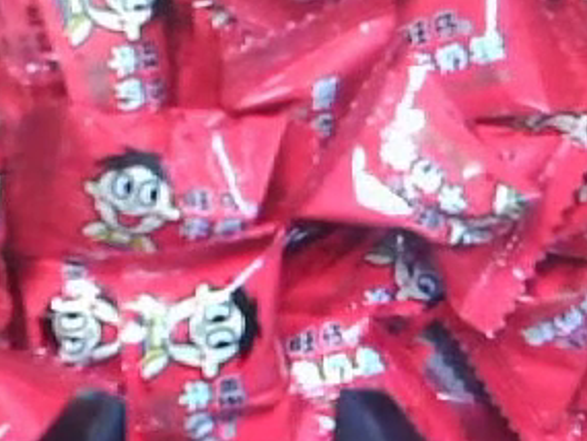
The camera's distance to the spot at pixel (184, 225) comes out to 13.4 centimetres.
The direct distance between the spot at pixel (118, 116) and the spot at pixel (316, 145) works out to 2.8 centimetres.
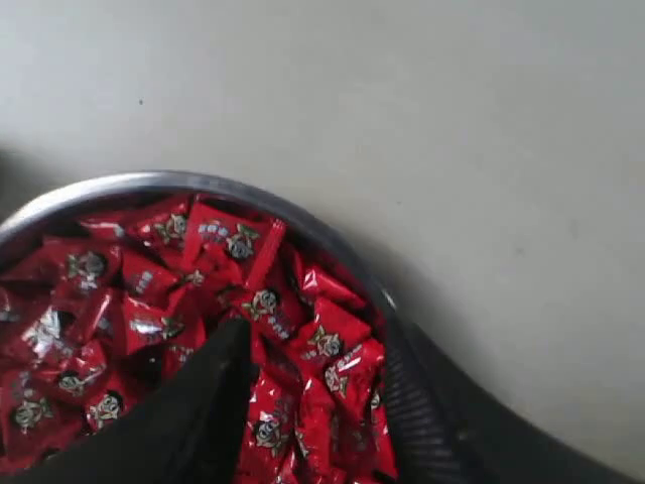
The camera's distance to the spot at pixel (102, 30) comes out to 24.5 centimetres.
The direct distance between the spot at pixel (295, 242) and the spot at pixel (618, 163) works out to 15.3 centimetres.
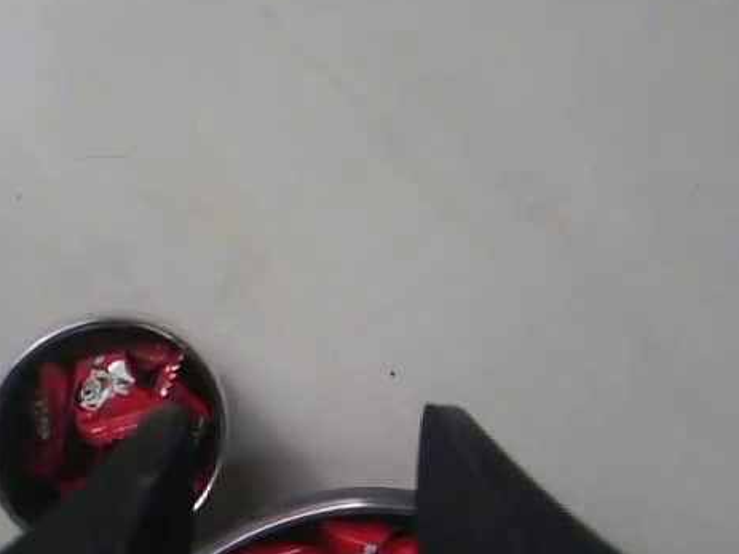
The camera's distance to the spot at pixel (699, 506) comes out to 36.2 centimetres.
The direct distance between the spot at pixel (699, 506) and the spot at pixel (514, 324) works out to 11.5 centimetres.
